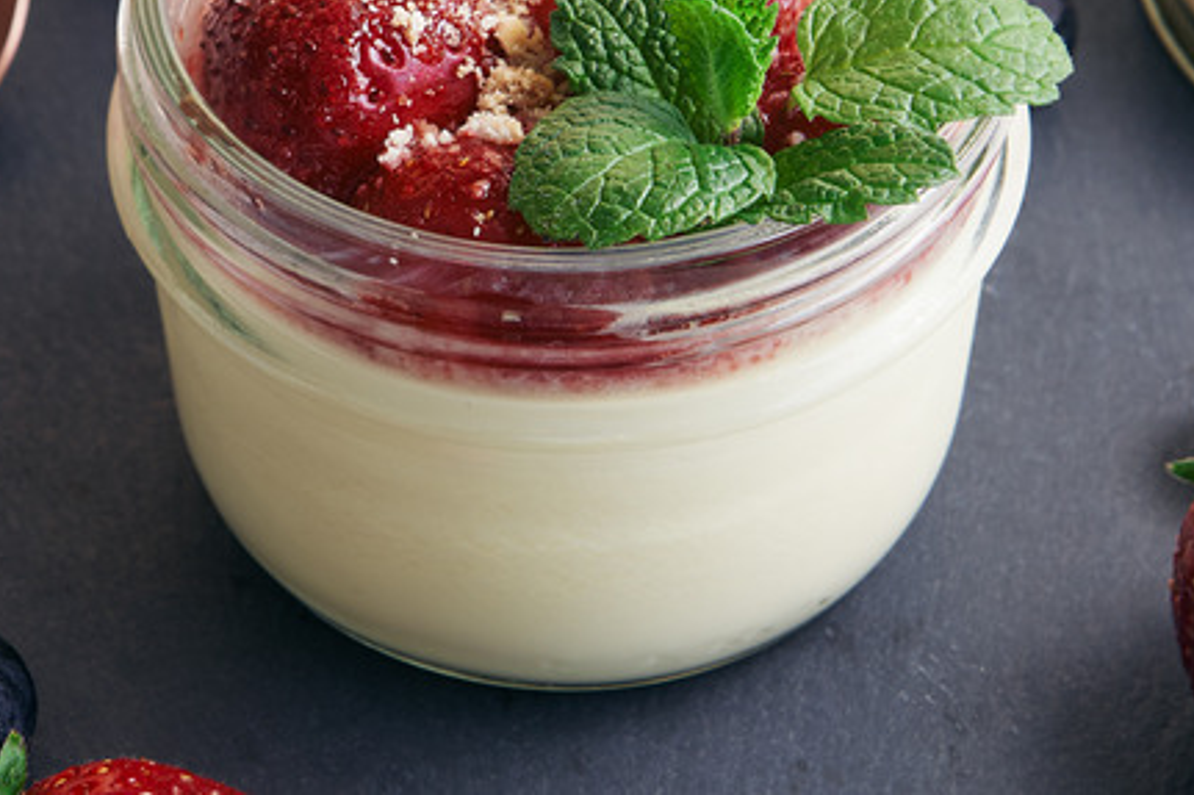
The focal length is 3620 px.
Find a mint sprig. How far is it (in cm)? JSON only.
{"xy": [713, 78], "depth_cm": 29.9}
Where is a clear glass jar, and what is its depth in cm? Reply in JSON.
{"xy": [558, 361], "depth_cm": 29.3}
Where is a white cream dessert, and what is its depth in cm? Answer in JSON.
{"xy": [491, 333], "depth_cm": 29.3}
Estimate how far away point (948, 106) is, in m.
0.30
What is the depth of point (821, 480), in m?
0.32
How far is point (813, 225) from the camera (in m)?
0.29
